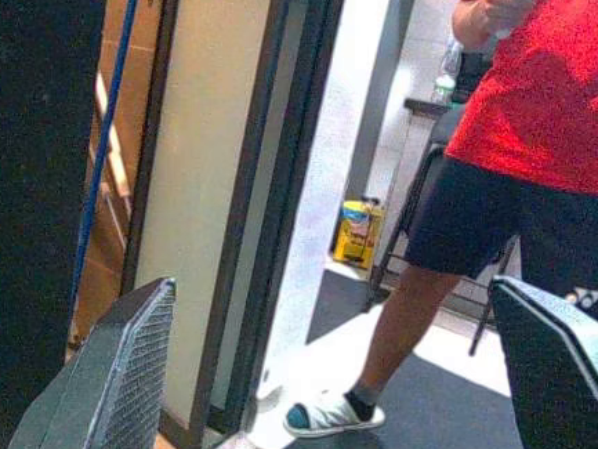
> Is it point <301, 415> or the person seen at <572, 100> that's closer to the camera?
the person seen at <572, 100>
> I need the actual distance from point <252, 412> to the person seen at <572, 100>, not the on-screen one.
approx. 89.3 cm
> From where the camera stands, is point <26, 54> or point <156, 67> closer?
point <26, 54>
> Is it point <18, 162> or point <234, 423> that's farther from the camera?
point <234, 423>
> Depth to point <252, 412>, please.
approx. 123.8 cm
> Could you check if point <296, 301> is closer to the camera than 300 cm?
yes
